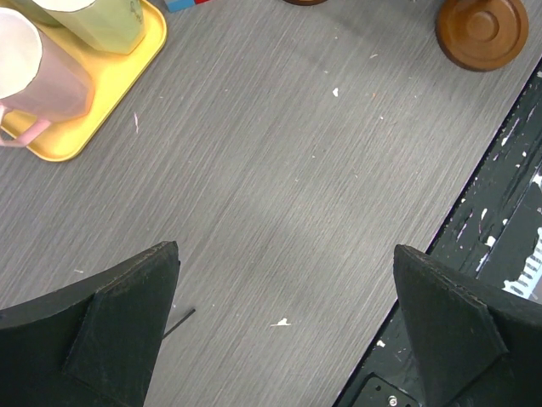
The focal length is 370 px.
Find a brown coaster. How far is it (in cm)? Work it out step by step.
Position in the image: (482, 24)
Endpoints: (436, 34), (527, 34)
Size in pixels = 527 − 436 = 91 px
True size ≈ 11.1 cm
Distance = focal length × true size / size in pixels = 370 × 11.1 / 91 = 45.1 cm
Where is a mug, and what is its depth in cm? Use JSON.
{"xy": [14, 70], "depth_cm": 32.3}
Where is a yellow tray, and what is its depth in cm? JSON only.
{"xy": [114, 70], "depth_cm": 43.7}
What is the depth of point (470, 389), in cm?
8.6
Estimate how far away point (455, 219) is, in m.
0.44
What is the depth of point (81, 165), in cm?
43.4
